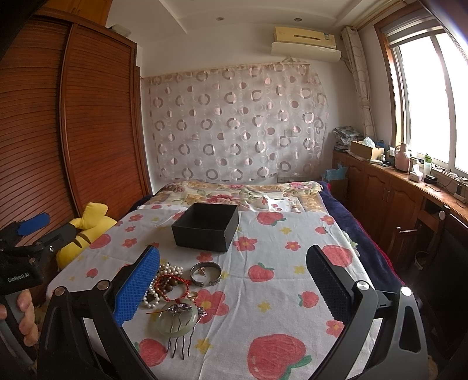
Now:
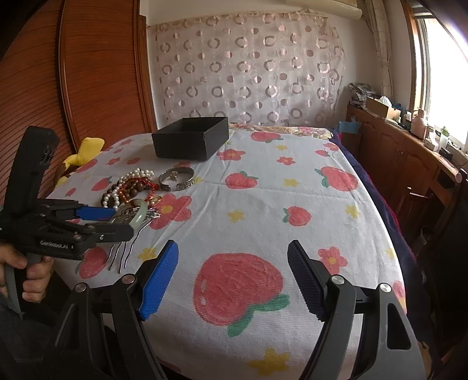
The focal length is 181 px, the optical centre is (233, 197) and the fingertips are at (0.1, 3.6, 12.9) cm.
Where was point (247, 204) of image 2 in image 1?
[270, 295]
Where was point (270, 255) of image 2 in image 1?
[294, 332]
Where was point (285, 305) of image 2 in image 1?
[309, 361]
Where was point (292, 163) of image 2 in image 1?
[298, 248]
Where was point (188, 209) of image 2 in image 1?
[225, 304]
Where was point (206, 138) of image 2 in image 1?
[226, 235]
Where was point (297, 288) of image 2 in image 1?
[315, 350]
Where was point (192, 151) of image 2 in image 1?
[213, 245]
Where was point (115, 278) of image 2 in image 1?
[180, 364]
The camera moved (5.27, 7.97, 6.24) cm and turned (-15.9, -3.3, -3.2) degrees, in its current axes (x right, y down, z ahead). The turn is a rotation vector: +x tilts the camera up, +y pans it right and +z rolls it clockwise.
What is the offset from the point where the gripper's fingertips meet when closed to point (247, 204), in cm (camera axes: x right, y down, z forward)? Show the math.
Match in image 1: (270, 295)
Lens distortion: too large to triangulate
Depth ~ 23.1 cm
Right of the camera = (x - centre x) * depth / focal length = (247 - 233) * 23.1 / 181 = 1.8 cm
Down from the camera = (y - centre y) * depth / focal length = (204 - 197) * 23.1 / 181 = 0.9 cm
Offset = (right, down, depth) - fingertips = (1.8, 0.9, 23.1) - (0.1, 3.6, 12.9) = (1.7, -2.7, 10.2) cm
Between the fingers? no
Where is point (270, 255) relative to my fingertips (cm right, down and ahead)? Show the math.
Match in image 1: (294, 332)
Lens distortion: too large to triangulate
Depth ~ 16.7 cm
Right of the camera ~ 3.7 cm
Down from the camera ~ 5.7 cm
Offset = (right, down, depth) - fingertips = (3.7, 5.7, 16.7) - (0.1, 3.6, 12.9) = (3.6, 2.1, 3.8) cm
Between the fingers? no
